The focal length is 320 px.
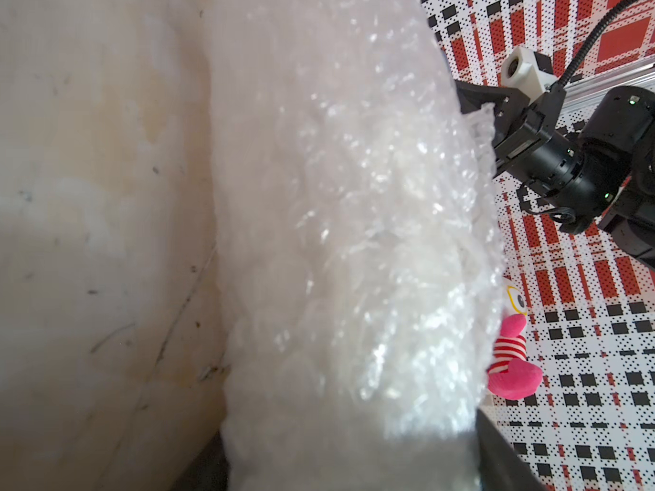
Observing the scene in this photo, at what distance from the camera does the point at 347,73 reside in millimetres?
65

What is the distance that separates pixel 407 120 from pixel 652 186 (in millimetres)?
353

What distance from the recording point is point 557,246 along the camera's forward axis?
1.982ft

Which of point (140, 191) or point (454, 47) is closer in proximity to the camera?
point (140, 191)

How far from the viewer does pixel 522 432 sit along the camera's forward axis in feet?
1.969

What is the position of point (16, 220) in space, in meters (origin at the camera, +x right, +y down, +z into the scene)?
(-0.059, -0.004, 0.067)

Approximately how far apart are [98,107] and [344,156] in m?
0.065

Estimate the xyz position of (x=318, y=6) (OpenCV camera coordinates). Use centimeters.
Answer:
(-0.2, -4.7, 6.8)

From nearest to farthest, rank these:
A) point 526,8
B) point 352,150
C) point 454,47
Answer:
point 352,150, point 526,8, point 454,47

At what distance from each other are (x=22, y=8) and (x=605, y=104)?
43.5cm

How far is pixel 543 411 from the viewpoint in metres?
0.586

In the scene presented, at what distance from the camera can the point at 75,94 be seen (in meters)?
0.079

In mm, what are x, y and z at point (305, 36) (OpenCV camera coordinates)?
(-4, -40, 66)

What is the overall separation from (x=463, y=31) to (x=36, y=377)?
68.3 centimetres

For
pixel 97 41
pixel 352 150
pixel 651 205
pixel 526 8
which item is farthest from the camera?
pixel 526 8

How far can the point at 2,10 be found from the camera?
71mm

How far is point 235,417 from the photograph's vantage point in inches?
2.71

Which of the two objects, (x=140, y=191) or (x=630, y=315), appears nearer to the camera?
(x=140, y=191)

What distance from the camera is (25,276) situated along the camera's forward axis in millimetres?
67

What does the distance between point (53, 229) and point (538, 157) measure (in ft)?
1.171

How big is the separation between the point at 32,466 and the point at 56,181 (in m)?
0.052

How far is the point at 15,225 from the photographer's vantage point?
0.067 meters

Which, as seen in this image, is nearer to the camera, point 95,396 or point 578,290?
point 95,396
